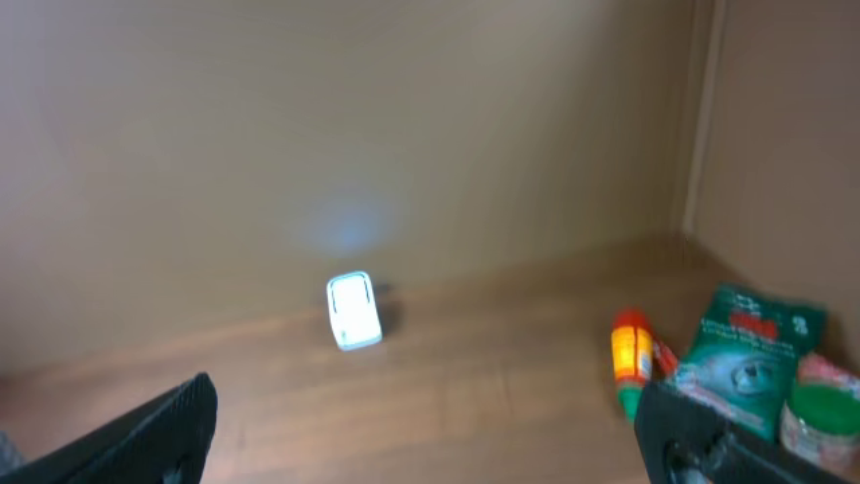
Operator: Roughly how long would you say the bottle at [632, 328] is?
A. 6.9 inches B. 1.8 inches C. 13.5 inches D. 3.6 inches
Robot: A
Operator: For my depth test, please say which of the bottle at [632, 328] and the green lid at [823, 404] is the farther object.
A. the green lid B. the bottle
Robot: B
